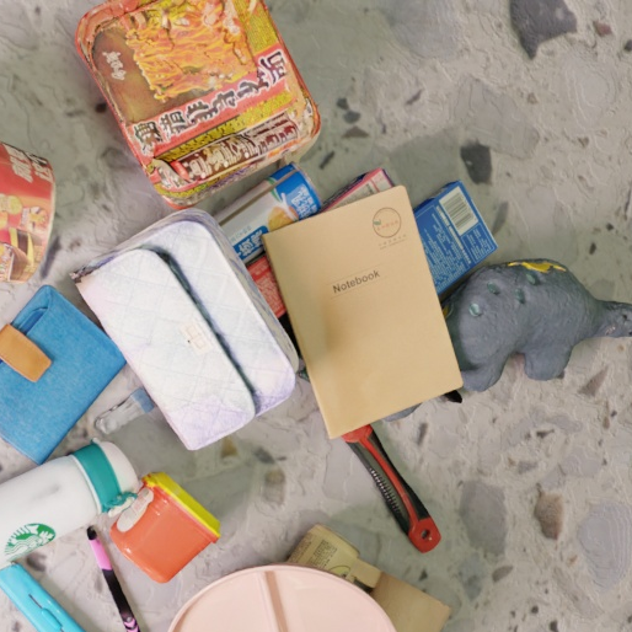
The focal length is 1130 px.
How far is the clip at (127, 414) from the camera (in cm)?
104.9
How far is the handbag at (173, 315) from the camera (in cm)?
101.2
